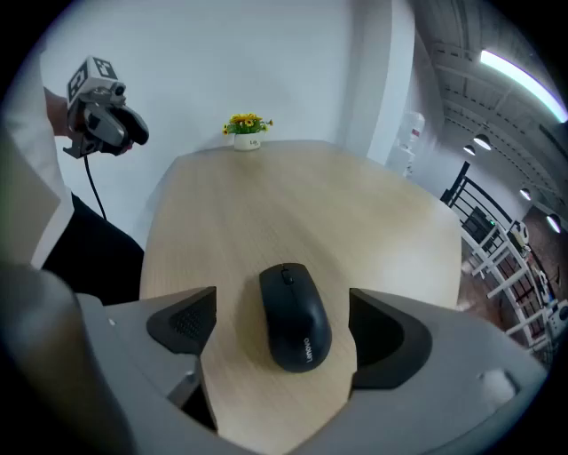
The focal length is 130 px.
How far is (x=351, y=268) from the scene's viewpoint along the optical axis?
0.176 m

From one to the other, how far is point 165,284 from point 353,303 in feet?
0.708

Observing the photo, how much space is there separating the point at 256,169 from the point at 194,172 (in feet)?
0.697

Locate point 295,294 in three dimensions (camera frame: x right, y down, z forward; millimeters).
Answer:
(9, 62, 113)

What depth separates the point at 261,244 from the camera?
0.199 m

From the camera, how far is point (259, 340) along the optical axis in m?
0.110

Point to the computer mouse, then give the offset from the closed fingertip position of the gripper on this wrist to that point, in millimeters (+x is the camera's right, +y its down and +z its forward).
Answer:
[295,317], offset (16, 23, -8)

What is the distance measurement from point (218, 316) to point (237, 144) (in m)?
0.640

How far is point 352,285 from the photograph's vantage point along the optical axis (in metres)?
0.157

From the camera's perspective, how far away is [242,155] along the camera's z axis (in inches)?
20.09

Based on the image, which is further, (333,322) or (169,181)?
(169,181)

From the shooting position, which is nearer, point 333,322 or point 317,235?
point 333,322

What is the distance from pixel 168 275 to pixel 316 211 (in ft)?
0.901

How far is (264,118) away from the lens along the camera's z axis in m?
0.646

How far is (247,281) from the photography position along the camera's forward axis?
0.156 m

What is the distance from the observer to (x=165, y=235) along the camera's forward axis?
19.4 centimetres

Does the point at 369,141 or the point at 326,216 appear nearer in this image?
the point at 326,216

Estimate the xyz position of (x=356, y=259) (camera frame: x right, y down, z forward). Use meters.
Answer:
(0.108, 0.052, 0.186)
